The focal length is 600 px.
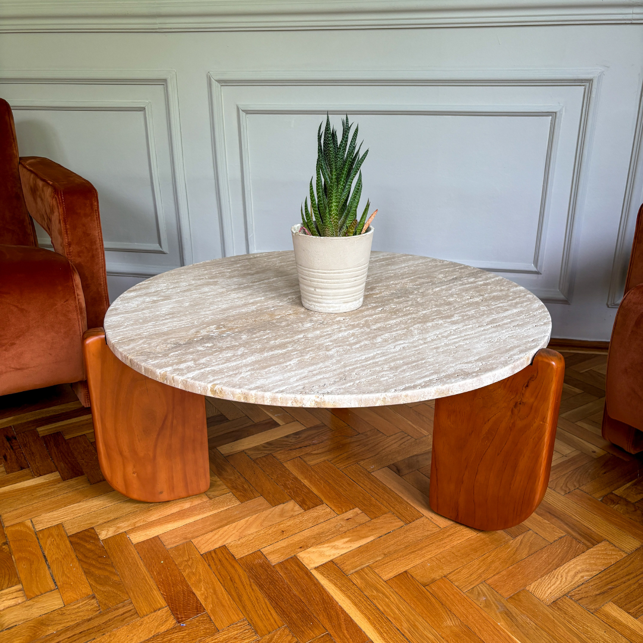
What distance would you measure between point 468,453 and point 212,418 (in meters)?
0.68

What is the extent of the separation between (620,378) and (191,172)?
1377mm

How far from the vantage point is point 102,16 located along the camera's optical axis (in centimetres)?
179

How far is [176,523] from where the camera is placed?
43.9 inches

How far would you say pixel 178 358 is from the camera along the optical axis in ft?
2.84

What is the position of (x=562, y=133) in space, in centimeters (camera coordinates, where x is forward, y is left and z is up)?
(165, -66, 51)

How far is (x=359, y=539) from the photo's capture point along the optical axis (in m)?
1.07

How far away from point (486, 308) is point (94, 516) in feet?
2.67

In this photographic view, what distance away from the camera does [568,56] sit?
159cm

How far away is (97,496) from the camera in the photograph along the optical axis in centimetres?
119

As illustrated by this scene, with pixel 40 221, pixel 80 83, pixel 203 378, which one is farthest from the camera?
pixel 80 83

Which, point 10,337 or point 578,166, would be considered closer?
point 10,337

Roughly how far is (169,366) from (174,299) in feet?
0.96

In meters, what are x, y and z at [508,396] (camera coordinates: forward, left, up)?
(0.98, -0.31, -0.12)

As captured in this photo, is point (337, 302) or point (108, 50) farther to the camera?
point (108, 50)

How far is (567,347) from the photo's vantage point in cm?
185

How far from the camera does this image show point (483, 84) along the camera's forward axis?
5.44 ft

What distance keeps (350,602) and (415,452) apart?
1.48 feet

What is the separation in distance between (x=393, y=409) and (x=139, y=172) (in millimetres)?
1134

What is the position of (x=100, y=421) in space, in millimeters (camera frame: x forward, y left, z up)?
(1063, 389, -177)

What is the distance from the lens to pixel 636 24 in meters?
1.53

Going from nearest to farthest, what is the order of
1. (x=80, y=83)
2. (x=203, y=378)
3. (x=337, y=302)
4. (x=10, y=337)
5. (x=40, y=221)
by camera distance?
1. (x=203, y=378)
2. (x=337, y=302)
3. (x=10, y=337)
4. (x=40, y=221)
5. (x=80, y=83)

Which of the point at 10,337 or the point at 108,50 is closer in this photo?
the point at 10,337
